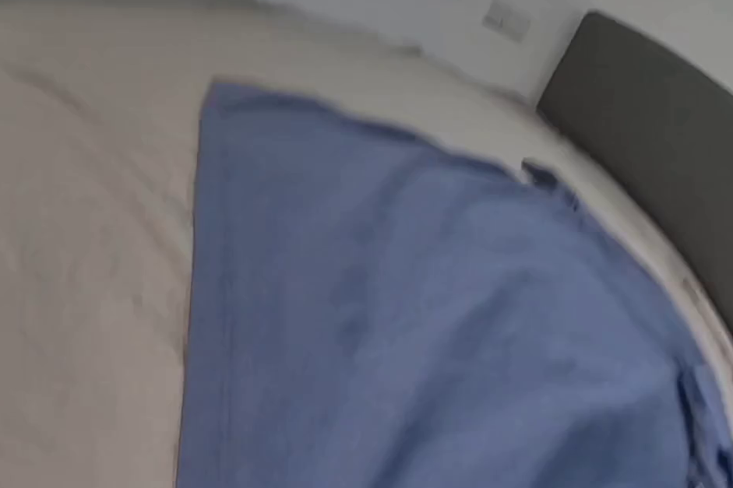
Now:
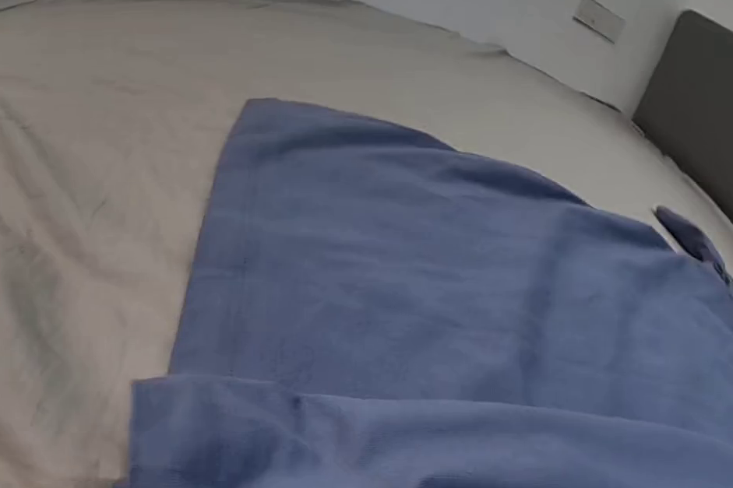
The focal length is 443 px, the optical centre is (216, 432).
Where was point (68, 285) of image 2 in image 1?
[131, 170]
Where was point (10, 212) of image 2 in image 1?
[86, 141]
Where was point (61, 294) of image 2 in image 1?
[129, 173]
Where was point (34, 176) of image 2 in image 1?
[93, 126]
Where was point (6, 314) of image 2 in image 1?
[102, 178]
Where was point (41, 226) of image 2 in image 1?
[107, 147]
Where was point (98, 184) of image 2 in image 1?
[132, 132]
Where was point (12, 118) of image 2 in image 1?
[60, 95]
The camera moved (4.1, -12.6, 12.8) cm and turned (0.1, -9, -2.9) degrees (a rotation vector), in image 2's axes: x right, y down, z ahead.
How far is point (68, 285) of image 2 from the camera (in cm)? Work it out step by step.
Match in image 1: (131, 170)
Lens distortion: too large to triangulate
Depth ≈ 13.4 cm
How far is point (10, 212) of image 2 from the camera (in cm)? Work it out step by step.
Match in image 1: (86, 141)
Lens distortion: too large to triangulate
Depth ≈ 15.0 cm
